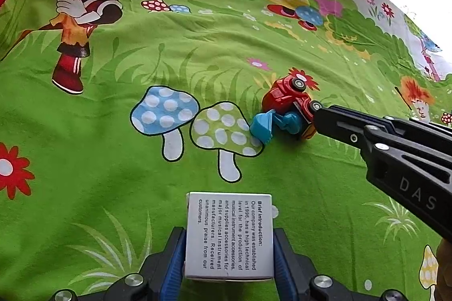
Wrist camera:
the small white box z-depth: 108 millimeters
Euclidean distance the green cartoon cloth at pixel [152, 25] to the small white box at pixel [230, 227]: 215 millimeters
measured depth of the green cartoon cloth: 212 millimeters
